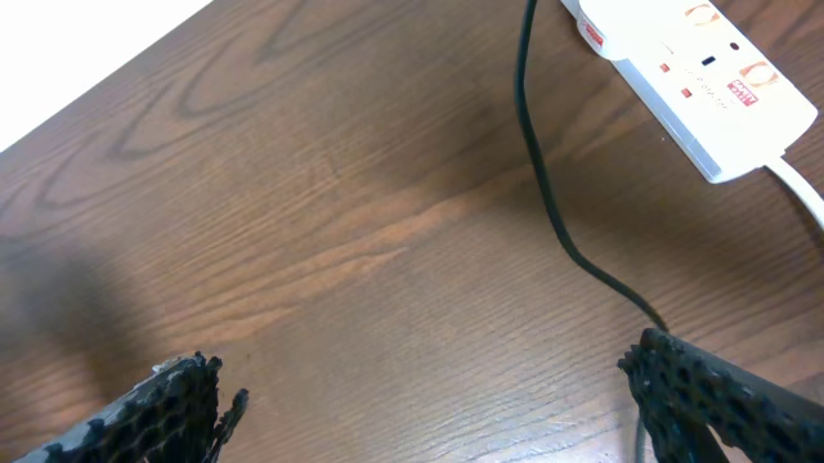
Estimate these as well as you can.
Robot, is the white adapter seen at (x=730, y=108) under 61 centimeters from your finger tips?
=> Yes.
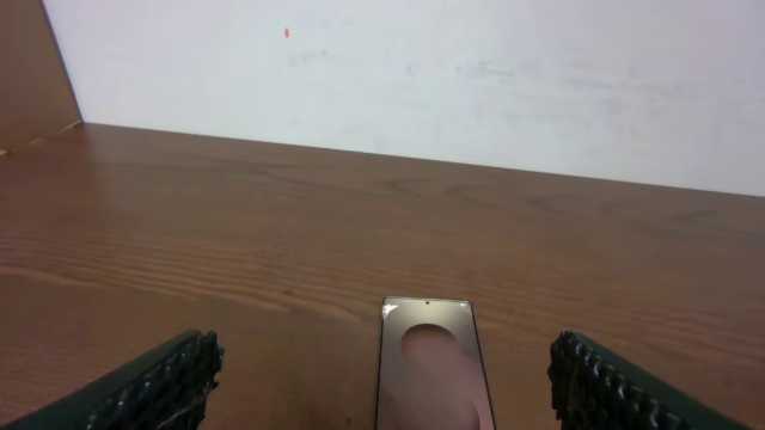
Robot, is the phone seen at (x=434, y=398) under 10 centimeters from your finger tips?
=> No.
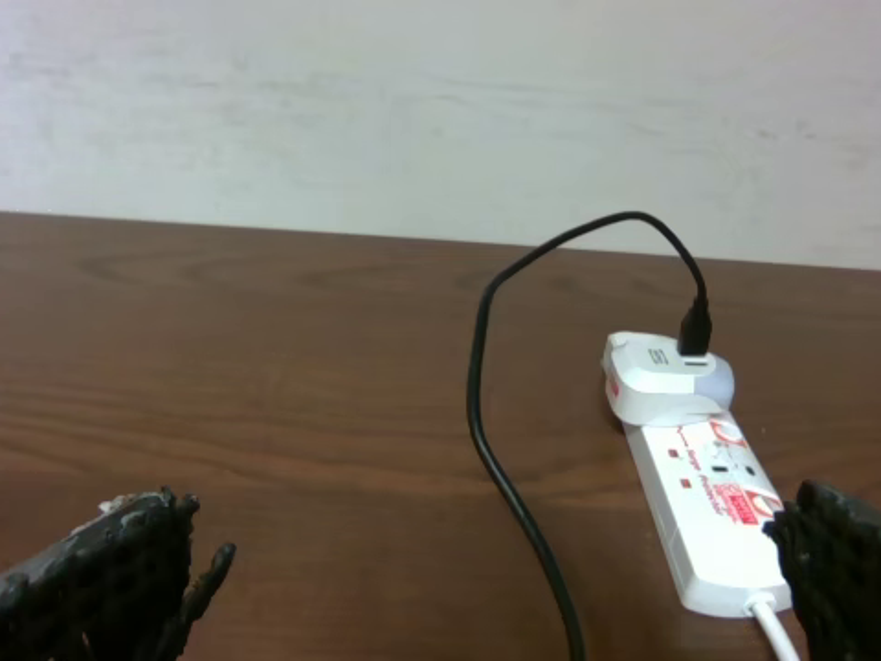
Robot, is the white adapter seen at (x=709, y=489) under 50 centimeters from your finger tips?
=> Yes.
